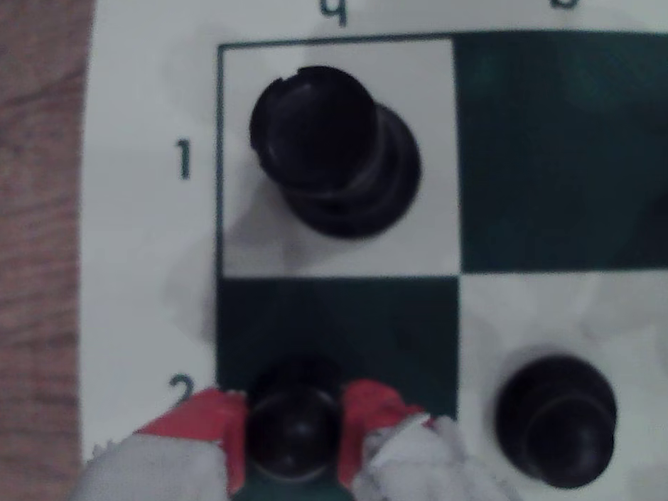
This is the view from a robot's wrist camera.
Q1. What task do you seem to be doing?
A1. You seem to be picking up or placing a black pawn on a chessboard.

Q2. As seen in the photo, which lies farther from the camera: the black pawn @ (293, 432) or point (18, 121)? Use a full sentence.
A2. Of the black pawn @ (293, 432) and point (18, 121), the one sitting further away is point (18, 121).

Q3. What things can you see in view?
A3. Chessboard, black rook, two black pawns, gripper fingers, brown surface

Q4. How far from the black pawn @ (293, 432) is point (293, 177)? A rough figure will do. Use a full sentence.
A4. A straight line from point (293, 177) to the black pawn @ (293, 432) would be 32 mm long.

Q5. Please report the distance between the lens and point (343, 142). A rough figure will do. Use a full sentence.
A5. The distance between the camera and point (343, 142) comes out to 102 mm.

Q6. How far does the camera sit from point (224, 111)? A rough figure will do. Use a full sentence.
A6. Point (224, 111) appears at a camera distance of 139 mm.

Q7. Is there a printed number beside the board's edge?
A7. Yes, numbers are printed along the board's left margin.

